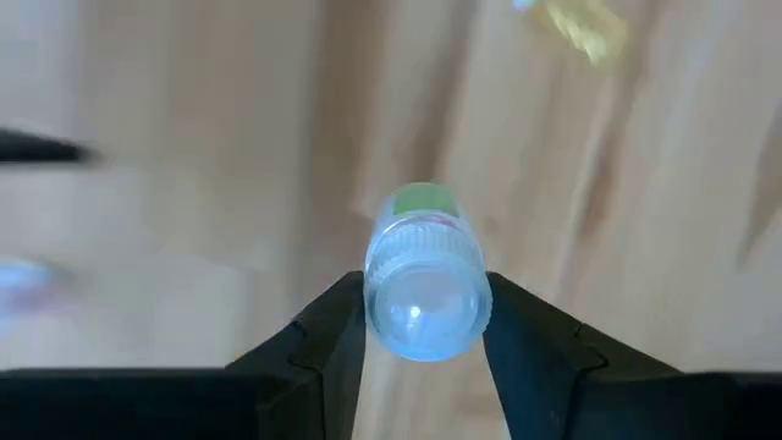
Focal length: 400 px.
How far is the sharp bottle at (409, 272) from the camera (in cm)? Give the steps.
Actual span ≈ 2.8 cm
Endpoints: (364, 272), (485, 272)
Span in the image = 485 − 364 = 121 px
Depth = focal length × actual span / span in the image = 400 × 2.8 / 121 = 9.3 cm
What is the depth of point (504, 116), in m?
0.23
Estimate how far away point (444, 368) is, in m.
0.26
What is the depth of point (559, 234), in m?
0.24
